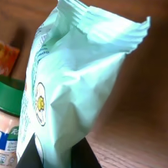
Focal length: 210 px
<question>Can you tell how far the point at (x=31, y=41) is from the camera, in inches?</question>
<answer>~10.5 inches</answer>
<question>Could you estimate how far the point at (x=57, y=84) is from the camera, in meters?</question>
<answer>~0.073 meters</answer>
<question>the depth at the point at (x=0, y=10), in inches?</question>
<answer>~12.0 inches</answer>
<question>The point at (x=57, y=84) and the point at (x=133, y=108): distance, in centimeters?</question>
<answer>~14.0 centimeters</answer>
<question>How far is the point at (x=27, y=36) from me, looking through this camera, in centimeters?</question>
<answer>~27.0 centimeters</answer>
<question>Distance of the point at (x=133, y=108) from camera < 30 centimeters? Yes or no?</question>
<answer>yes</answer>
